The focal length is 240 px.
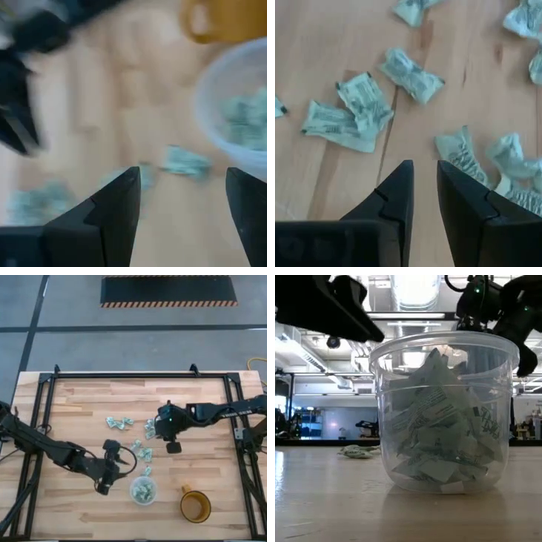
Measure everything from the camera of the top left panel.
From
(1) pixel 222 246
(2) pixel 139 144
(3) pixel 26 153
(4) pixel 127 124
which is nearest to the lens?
(1) pixel 222 246

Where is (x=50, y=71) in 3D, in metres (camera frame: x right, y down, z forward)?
(-0.153, -0.116, 0.472)

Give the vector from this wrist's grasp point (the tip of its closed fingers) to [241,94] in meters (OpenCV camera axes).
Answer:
(0.074, -0.055, 0.099)

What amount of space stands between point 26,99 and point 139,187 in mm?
185

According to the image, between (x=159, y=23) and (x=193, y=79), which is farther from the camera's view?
(x=159, y=23)

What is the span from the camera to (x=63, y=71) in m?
0.453

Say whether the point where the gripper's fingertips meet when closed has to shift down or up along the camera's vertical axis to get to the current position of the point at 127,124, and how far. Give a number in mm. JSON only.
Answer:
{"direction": "up", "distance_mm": 32}

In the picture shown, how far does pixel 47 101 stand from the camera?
1.405ft

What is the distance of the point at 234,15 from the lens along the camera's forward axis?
0.267 m

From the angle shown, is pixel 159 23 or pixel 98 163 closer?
pixel 98 163

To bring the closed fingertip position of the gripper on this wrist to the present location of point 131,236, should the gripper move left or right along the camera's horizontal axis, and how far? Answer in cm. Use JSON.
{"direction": "left", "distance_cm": 2.4}

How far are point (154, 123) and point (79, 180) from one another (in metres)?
0.118

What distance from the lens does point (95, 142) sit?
0.330 metres

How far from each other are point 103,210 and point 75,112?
0.328 m

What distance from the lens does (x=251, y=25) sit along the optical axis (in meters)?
0.274

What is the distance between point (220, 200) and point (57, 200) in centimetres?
19.3

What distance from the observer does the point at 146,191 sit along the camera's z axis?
0.850 feet

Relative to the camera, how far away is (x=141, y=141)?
0.296m

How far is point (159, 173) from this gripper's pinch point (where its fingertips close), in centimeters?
15.7

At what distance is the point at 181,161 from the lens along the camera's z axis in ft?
0.815

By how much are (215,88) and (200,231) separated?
5.08 inches

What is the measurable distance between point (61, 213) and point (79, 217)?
0.819ft

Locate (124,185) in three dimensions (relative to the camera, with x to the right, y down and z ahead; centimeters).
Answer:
(-0.3, 1.8, 8.6)

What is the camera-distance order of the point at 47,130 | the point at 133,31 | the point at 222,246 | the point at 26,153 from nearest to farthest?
1. the point at 222,246
2. the point at 26,153
3. the point at 47,130
4. the point at 133,31

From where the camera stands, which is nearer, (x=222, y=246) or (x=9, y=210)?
(x=222, y=246)

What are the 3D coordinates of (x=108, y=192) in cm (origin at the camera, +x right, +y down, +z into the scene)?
(-0.8, 1.9, 8.0)

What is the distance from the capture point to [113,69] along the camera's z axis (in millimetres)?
394
